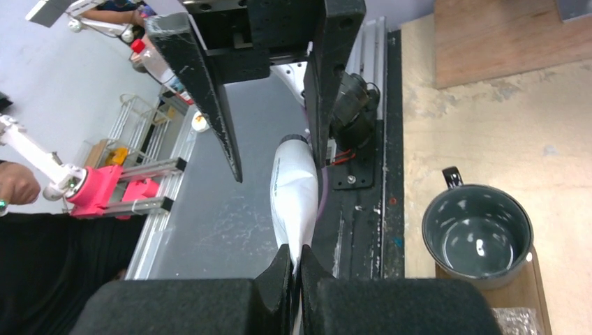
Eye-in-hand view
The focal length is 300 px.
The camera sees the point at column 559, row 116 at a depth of 38.8 centimetres.
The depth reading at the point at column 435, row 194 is 42.6 centimetres.
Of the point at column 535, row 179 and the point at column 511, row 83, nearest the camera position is the point at column 535, row 179.
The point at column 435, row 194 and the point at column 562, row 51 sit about 26.1 centimetres from each other.
